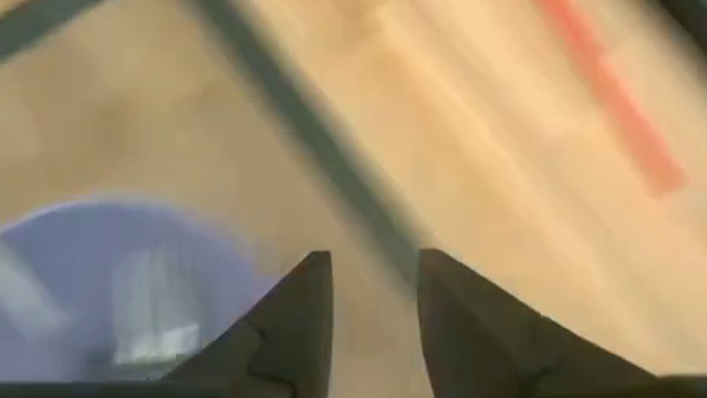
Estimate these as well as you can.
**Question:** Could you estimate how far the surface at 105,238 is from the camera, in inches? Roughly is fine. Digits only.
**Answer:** 9

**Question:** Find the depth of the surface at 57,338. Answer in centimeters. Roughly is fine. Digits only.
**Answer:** 24

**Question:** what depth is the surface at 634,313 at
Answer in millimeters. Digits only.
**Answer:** 303

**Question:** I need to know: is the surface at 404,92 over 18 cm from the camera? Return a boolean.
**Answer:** true

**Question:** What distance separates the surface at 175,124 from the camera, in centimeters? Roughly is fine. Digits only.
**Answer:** 29

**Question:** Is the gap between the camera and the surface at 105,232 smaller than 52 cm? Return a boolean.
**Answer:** true

